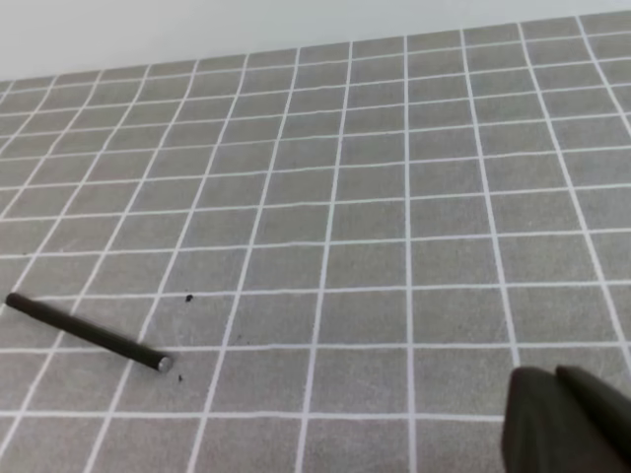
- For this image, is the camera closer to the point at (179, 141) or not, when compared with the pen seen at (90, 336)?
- No
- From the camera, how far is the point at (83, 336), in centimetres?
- 35.6 centimetres
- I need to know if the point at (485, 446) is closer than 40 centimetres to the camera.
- Yes
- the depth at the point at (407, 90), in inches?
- 19.6 inches
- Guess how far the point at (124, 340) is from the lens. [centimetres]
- 34.8 centimetres
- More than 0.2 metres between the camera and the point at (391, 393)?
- Yes
